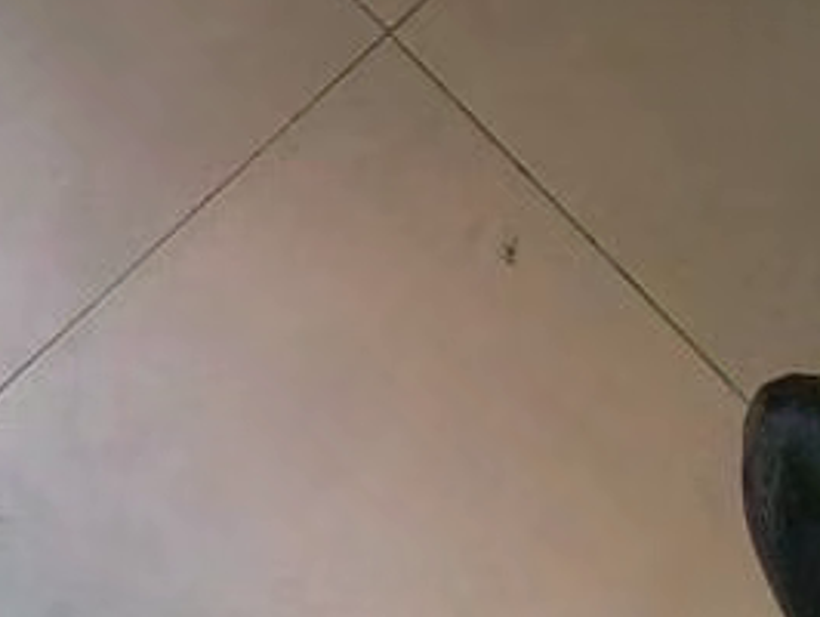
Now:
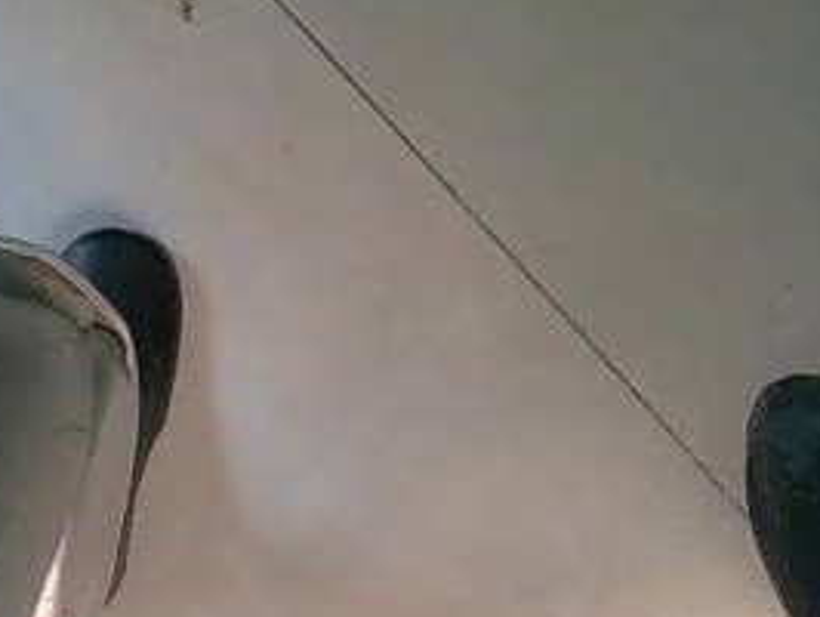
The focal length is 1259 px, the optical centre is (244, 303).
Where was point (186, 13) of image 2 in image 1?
[509, 257]
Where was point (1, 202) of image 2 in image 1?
[331, 431]
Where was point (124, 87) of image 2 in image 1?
[450, 325]
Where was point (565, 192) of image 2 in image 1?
out of view
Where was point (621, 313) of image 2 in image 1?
out of view
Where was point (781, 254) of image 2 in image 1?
out of view
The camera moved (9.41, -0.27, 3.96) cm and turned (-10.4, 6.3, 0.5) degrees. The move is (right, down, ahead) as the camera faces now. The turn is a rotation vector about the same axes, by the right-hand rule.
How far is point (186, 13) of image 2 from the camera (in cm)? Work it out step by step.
Match in image 1: (509, 257)
Lens distortion: small
Without the rotation = (509, 257) rotated by (10.4, -6.3, -0.5) degrees = (370, 25)
Shift in x = 370 - 186 = 184 px
Pixels from centre = 370 - 244 = 126 px
Depth = (focal length * move right - pixels from centre * move ahead) / shift = (1259 * 9.41 - 126 * 3.96) / 184 = (11847.19 - 498.96) / 184 = 11348.23 / 184 = 61.7 cm
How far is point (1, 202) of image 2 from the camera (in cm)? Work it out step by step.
Match in image 1: (331, 431)
Lens distortion: small
Without the rotation = (331, 431) rotated by (10.4, -6.3, -0.5) degrees = (192, 201)
Shift in x = 192 - 1 = 191 px
Pixels from centre = 192 - 244 = -52 px
Depth = (focal length * move right - pixels from centre * move ahead) / shift = (1259 * 9.41 - (-52) * 3.96) / 191 = (11847.19 - (-205.92)) / 191 = 12053.11 / 191 = 63.1 cm
